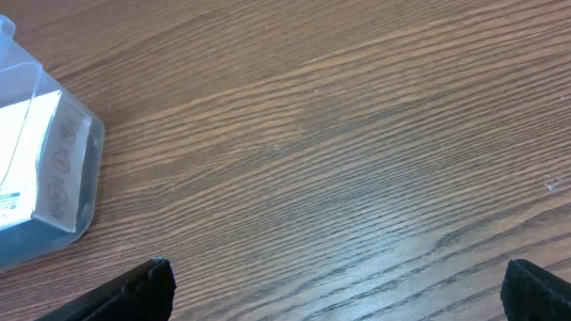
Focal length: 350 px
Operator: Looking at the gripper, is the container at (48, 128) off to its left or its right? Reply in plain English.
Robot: My answer: left.
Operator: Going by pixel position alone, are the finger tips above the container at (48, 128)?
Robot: No.
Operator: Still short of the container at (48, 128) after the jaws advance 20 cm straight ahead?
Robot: No
